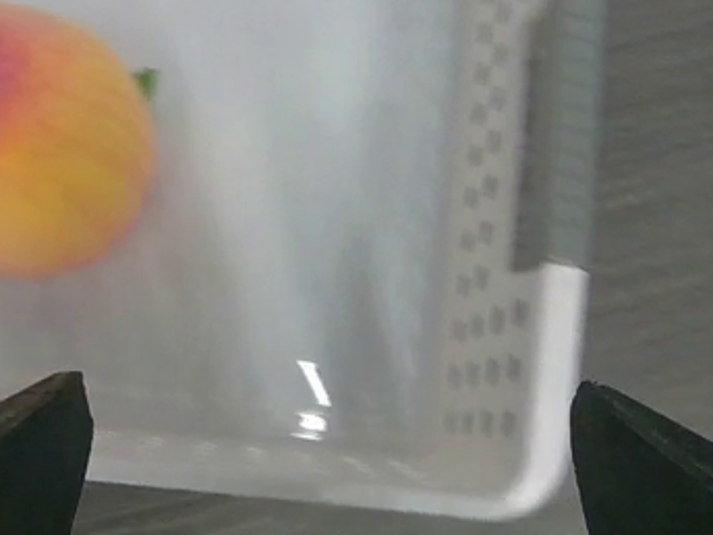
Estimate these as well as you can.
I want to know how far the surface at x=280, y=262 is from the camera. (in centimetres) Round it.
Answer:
28cm
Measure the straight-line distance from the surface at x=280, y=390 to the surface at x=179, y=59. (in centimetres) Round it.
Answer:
12cm
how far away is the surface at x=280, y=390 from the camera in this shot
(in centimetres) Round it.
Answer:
27cm
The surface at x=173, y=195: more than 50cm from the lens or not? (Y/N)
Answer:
N
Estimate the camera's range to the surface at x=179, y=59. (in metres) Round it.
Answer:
0.28m
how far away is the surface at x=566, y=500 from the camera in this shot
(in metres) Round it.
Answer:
0.28m
